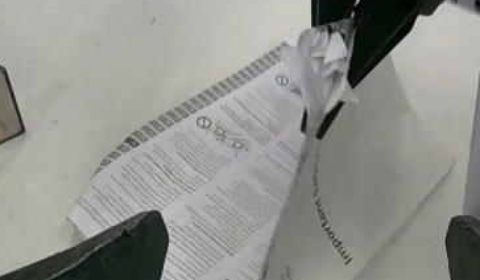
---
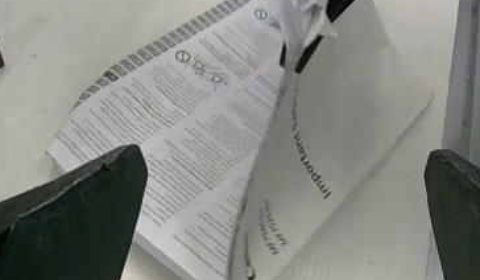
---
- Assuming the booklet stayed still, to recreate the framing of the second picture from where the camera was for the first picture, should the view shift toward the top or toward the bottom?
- Toward the bottom
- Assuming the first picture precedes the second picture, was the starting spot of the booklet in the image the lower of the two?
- Yes
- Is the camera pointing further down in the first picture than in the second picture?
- No
